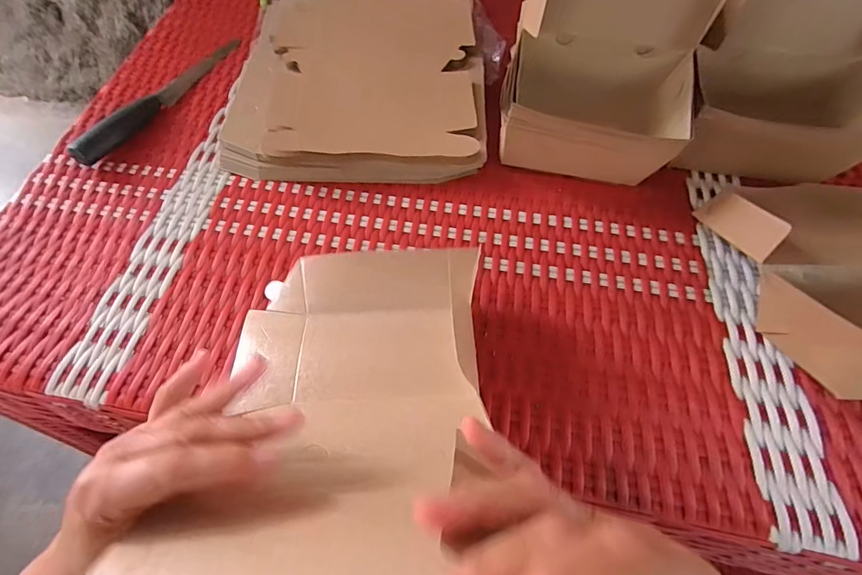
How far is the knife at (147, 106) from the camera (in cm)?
47.8
